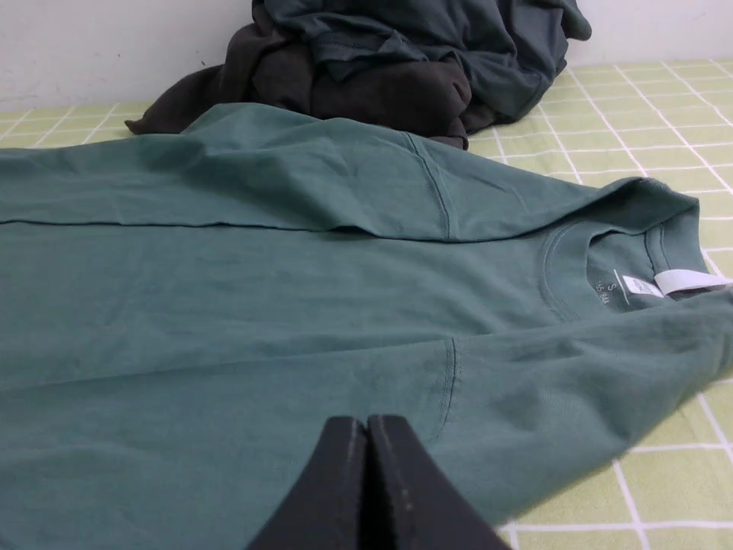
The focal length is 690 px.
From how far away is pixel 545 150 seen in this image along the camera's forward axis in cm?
55.3

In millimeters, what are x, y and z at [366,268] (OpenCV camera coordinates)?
(0, -4, 408)

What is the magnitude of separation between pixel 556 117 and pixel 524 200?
0.592ft

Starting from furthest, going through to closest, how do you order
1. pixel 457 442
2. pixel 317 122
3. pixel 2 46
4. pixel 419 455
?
1. pixel 2 46
2. pixel 317 122
3. pixel 457 442
4. pixel 419 455

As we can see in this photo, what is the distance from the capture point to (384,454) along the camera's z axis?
0.098m

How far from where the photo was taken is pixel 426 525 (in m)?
0.080

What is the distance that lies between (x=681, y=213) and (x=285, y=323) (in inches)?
9.75

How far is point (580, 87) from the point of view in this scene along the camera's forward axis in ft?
2.174

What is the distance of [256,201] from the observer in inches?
18.45

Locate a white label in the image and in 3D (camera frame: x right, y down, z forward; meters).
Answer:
[680, 280], at (0.169, 0.003, 0.381)

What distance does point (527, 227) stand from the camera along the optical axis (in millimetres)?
431

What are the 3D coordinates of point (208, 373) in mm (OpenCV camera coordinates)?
(-78, 48, 336)

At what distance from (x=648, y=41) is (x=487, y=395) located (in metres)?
0.531

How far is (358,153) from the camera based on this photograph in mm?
482

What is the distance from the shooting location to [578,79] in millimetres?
679

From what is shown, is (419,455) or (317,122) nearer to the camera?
(419,455)

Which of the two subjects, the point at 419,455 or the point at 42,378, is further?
the point at 42,378

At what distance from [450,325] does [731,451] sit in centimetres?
13.7
